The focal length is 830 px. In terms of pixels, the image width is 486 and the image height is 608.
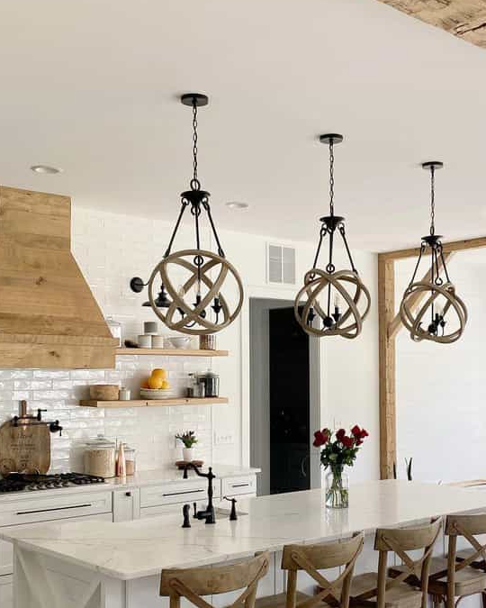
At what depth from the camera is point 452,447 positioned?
935cm

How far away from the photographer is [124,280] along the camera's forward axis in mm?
6521

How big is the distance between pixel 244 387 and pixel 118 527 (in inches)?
128

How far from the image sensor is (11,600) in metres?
5.19

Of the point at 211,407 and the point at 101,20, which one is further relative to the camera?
the point at 211,407

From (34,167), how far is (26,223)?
2.27 feet

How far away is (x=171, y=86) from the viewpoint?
371 centimetres

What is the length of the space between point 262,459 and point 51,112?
5732mm

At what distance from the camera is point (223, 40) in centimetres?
321

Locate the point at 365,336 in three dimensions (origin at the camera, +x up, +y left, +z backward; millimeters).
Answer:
(-329, -1246, -8379)

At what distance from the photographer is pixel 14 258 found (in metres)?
5.61

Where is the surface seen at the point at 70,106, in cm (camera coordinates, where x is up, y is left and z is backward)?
(92, 80, -400)

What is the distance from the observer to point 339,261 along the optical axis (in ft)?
26.3

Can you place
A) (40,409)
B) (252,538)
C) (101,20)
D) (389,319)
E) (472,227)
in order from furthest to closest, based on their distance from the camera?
(389,319) → (472,227) → (40,409) → (252,538) → (101,20)

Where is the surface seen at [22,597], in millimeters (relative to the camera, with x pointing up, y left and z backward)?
(-1358, 1020, -3871)

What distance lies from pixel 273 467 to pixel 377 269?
98.2 inches

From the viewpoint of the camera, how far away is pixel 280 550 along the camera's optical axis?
3.95m

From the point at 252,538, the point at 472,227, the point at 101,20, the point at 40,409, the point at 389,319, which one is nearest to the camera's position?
the point at 101,20

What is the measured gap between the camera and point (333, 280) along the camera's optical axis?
4.24 metres

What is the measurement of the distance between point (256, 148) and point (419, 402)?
5.13 m

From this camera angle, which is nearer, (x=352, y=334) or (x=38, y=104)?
(x=38, y=104)

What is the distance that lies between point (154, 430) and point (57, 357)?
4.17 feet

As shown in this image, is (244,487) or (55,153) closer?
(55,153)
